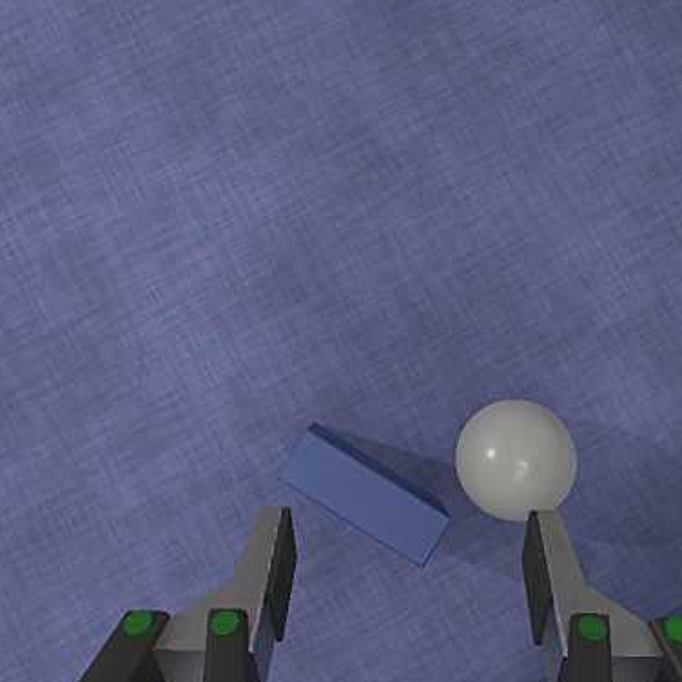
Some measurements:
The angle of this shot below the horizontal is 86 degrees.
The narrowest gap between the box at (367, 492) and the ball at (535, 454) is 1.1 cm.
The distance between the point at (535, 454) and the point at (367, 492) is 6.6 cm.
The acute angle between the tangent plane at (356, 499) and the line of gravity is 90 degrees.
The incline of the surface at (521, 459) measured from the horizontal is 10 degrees.
